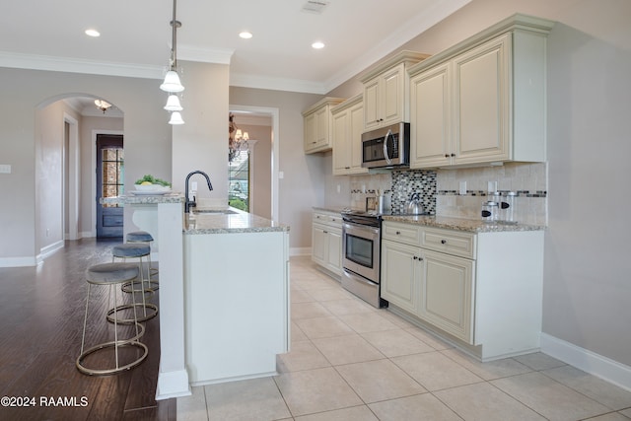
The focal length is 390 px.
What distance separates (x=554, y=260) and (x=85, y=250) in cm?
685

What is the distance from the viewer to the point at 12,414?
1.83m

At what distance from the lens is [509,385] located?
2.16m

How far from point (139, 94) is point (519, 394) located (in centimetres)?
549

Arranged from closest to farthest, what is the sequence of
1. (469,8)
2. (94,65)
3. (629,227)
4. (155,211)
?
(629,227) < (155,211) < (469,8) < (94,65)

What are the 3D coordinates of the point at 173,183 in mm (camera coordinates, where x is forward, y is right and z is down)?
(4719, -1725, -322)

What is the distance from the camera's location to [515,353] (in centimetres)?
255

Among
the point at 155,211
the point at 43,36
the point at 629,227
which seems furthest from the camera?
the point at 43,36

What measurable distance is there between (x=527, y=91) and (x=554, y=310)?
142 centimetres

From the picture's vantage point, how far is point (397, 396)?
2039 mm

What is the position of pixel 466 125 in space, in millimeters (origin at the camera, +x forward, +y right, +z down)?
(2822, 1096, -614)

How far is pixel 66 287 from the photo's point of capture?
4.18m

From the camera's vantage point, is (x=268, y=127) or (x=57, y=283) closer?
(x=57, y=283)

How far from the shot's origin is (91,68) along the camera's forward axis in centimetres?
520

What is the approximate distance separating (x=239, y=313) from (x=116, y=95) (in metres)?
4.41

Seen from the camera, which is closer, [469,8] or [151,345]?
[151,345]

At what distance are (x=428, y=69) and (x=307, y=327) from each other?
231cm

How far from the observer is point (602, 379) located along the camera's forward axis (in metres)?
2.22

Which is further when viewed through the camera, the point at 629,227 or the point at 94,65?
the point at 94,65

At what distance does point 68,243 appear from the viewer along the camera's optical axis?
749 cm

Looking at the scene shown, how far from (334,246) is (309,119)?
228cm

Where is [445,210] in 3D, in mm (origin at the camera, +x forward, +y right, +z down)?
(3494, 1163, 0)

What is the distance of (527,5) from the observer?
268cm
